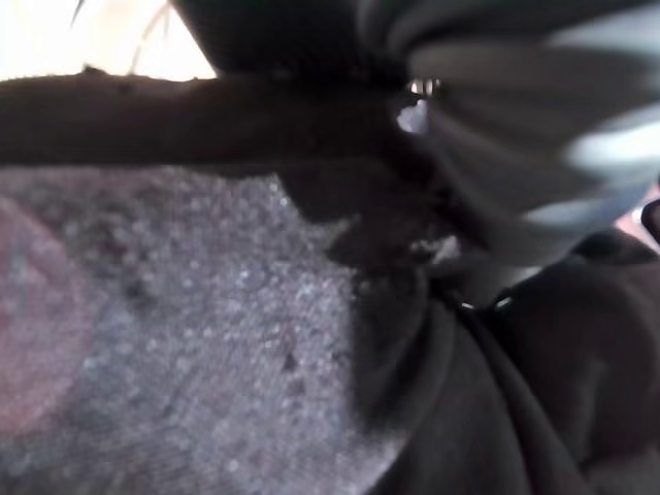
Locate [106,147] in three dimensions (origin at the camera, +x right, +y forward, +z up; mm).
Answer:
(-52, 73, 27)

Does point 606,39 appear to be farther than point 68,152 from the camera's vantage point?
No

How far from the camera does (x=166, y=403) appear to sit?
0.07 meters

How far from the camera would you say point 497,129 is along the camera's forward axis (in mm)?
65

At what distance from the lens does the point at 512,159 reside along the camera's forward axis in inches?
2.62

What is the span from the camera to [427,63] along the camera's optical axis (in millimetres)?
61

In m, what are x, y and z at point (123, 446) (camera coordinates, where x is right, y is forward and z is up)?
(-0.041, 0.063, -0.035)

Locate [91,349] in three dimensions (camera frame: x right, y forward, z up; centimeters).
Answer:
(-4.8, 6.4, -1.6)

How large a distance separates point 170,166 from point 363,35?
0.05m

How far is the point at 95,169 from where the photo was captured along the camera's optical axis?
71 millimetres

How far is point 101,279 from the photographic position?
0.221 ft

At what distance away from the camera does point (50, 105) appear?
0.07 m

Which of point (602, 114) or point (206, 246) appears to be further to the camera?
point (206, 246)

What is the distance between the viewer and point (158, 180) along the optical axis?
0.07 m

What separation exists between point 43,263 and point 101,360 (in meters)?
0.02

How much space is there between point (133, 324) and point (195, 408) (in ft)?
0.07

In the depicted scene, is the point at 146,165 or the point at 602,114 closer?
the point at 602,114

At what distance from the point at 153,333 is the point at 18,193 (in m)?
0.04

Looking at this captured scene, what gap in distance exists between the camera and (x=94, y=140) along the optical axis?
0.240ft

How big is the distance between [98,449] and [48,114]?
2.82 inches

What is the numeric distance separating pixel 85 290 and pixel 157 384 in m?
0.02
